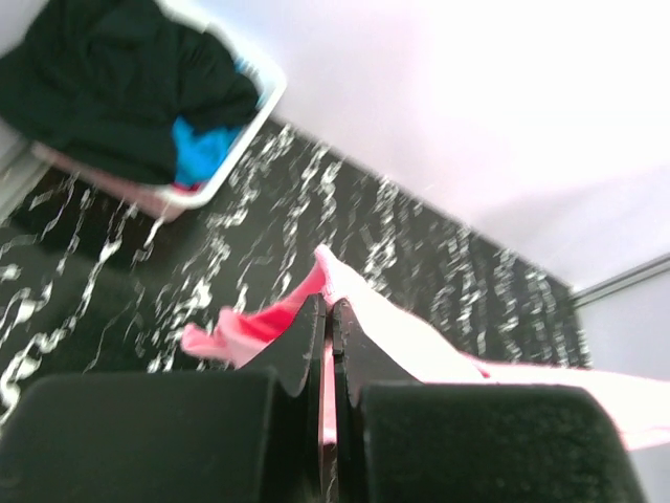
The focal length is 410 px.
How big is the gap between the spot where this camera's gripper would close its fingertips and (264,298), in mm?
451

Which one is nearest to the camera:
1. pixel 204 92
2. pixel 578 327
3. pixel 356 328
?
pixel 356 328

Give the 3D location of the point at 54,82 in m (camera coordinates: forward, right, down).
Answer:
(0.446, -0.311, -0.191)

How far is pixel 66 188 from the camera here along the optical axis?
1.700 ft

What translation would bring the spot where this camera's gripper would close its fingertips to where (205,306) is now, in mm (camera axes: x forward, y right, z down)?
(388, -170, 48)

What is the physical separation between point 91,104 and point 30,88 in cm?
6.1

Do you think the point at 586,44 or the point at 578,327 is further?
the point at 578,327

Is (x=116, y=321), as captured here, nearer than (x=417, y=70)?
Yes

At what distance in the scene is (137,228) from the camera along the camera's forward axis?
0.540 meters

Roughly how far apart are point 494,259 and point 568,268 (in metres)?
0.232

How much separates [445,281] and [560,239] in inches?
13.33

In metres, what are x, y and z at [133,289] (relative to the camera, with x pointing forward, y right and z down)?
(0.500, -0.250, 0.042)

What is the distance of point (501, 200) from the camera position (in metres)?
0.871

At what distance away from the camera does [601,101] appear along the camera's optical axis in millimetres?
668

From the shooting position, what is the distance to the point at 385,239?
783 millimetres

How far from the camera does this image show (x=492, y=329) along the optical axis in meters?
0.813

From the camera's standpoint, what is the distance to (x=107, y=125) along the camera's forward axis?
1.439 ft

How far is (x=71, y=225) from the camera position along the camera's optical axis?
1.636 feet

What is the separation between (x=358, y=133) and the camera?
2.591ft

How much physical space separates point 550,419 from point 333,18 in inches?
27.79

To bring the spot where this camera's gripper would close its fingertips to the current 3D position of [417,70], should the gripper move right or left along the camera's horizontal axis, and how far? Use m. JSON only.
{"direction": "right", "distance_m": 0.136}

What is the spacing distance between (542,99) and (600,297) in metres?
0.604

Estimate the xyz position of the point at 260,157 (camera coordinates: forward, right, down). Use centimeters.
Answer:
(71.9, -13.5, -17.2)

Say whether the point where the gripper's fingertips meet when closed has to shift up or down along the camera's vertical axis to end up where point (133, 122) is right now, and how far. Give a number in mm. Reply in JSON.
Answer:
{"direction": "up", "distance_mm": 169}

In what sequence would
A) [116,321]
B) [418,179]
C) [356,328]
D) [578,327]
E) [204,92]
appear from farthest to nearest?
1. [578,327]
2. [418,179]
3. [204,92]
4. [116,321]
5. [356,328]

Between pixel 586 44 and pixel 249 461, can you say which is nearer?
pixel 249 461

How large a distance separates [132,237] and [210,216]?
11.7 centimetres
